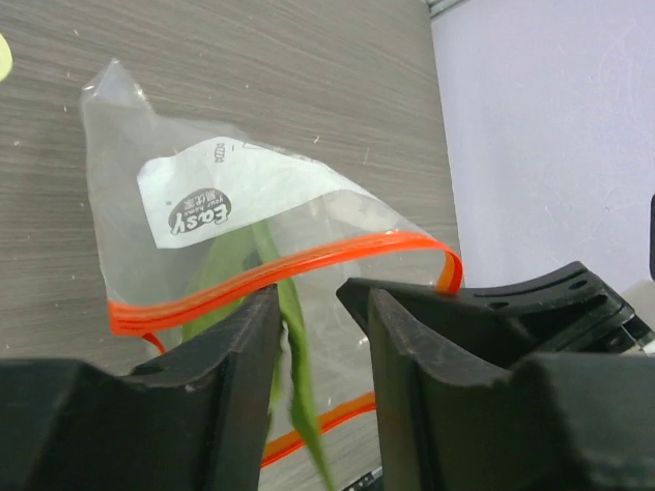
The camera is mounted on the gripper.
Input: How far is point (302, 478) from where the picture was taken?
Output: approx. 15.9 inches
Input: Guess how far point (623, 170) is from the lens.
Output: approx. 23.2 inches
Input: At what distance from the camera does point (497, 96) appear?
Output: approx. 27.8 inches
